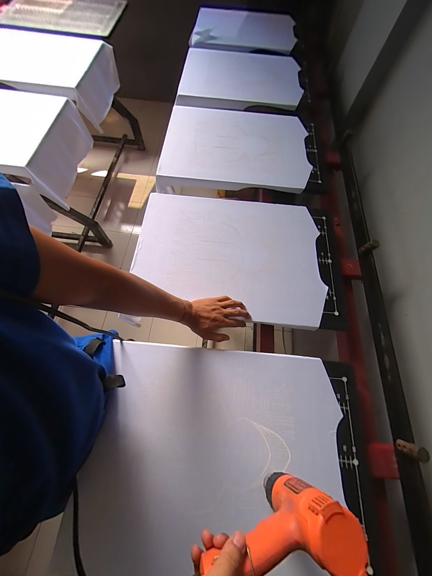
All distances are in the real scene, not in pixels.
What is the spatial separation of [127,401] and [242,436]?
0.263 m

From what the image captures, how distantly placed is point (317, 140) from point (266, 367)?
2.982ft

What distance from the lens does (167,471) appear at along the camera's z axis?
1.475 ft

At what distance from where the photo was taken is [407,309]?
588mm

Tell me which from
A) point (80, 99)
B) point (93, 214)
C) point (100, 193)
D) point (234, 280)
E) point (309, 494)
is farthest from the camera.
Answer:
point (100, 193)

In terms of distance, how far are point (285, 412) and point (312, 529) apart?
23.8 cm

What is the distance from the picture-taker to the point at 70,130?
102.2 centimetres

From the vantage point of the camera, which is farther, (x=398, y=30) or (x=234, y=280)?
(x=398, y=30)

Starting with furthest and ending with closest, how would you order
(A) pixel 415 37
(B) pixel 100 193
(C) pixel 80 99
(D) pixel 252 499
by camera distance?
(B) pixel 100 193
(C) pixel 80 99
(A) pixel 415 37
(D) pixel 252 499

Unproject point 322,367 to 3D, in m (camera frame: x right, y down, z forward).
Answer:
(0.258, 0.191, 0.520)

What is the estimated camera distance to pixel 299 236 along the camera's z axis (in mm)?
652

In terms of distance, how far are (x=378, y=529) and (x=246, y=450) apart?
0.303m

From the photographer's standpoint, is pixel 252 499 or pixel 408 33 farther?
pixel 408 33

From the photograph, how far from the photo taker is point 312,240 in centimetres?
65.4

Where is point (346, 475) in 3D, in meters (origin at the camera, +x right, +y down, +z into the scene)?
(0.268, 0.384, 0.442)

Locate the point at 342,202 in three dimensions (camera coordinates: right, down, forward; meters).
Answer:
(0.502, -0.341, 0.838)

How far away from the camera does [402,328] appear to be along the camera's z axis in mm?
592

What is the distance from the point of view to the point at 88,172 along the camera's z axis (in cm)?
207.5

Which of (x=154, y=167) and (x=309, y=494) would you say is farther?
(x=154, y=167)

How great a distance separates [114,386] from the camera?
16.24 inches

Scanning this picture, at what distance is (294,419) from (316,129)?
1044mm

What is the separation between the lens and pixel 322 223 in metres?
0.698

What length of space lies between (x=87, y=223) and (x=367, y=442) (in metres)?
1.685
